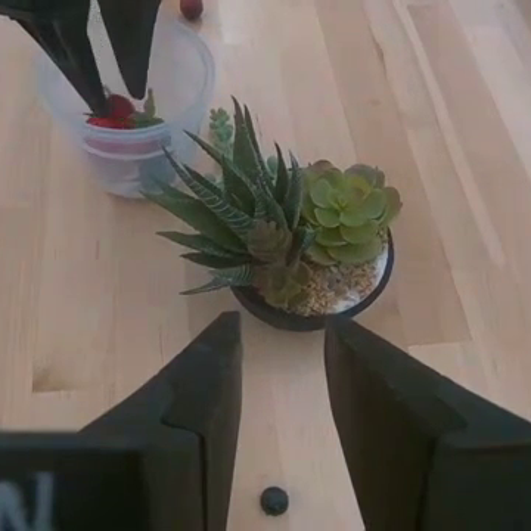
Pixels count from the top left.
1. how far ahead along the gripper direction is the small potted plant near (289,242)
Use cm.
Roughly 12.5 cm
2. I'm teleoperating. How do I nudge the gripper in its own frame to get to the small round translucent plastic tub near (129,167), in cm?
8.3 cm to the left; 0.7 cm up; 21.3 cm forward
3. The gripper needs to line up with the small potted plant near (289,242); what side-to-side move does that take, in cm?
1.3 cm to the right
